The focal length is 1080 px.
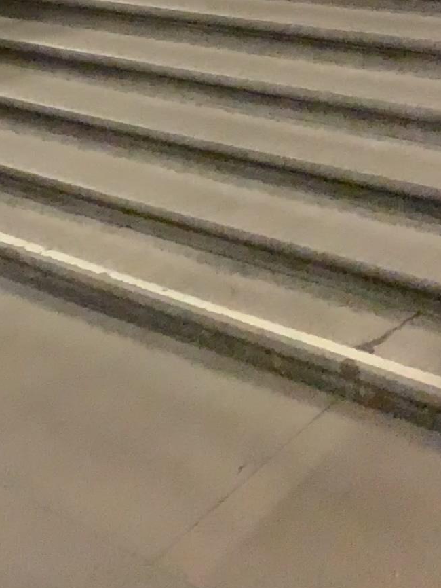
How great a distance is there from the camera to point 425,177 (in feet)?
10.8

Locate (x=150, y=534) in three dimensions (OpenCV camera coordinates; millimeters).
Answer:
(-163, 542, 2545)

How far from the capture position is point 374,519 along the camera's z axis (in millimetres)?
2600

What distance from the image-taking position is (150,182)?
3.79m

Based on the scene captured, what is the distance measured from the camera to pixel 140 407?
303 cm

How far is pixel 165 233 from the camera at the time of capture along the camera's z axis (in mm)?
3750

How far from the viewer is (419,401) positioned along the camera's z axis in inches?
116

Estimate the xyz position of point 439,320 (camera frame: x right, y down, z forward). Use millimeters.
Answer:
(621, 70, 3155)

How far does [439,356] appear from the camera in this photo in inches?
117

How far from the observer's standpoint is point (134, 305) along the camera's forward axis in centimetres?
346

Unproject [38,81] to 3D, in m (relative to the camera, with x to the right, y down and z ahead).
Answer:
(-0.74, -0.86, 4.30)

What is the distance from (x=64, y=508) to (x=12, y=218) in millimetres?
1487

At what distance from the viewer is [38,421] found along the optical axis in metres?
2.95
